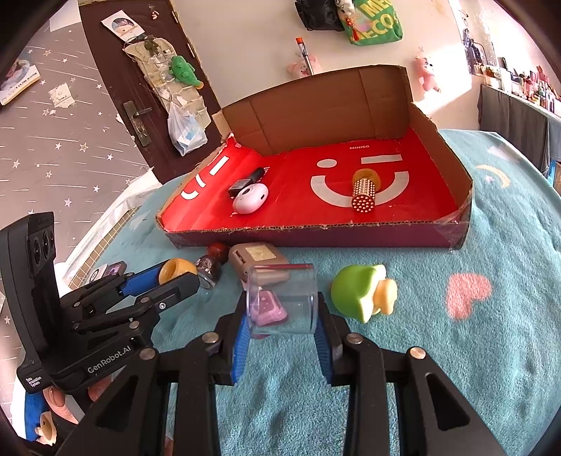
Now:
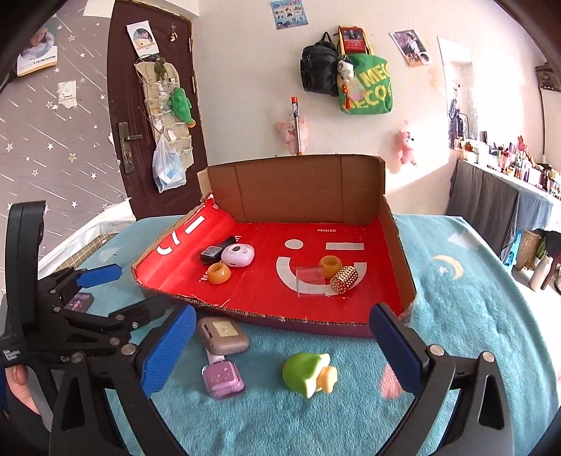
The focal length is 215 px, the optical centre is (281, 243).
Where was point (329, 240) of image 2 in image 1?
[363, 155]
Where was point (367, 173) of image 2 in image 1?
[390, 82]
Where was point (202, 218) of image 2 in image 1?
[226, 157]
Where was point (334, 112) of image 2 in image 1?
[343, 46]
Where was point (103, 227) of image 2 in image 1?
[130, 202]
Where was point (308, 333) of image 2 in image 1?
[356, 247]
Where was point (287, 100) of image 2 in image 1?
[292, 42]
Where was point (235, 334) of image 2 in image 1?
[273, 257]
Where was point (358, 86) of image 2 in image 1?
[362, 17]
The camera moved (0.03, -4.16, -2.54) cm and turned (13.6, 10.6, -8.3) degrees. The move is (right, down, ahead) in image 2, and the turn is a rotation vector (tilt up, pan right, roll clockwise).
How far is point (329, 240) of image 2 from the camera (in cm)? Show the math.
In image 1: (363, 155)
Lens distortion: too large to triangulate
Estimated depth ≈ 37.7 cm
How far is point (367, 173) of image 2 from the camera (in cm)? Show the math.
In image 1: (390, 82)
Lens distortion: too large to triangulate
Estimated depth ≈ 34.7 cm
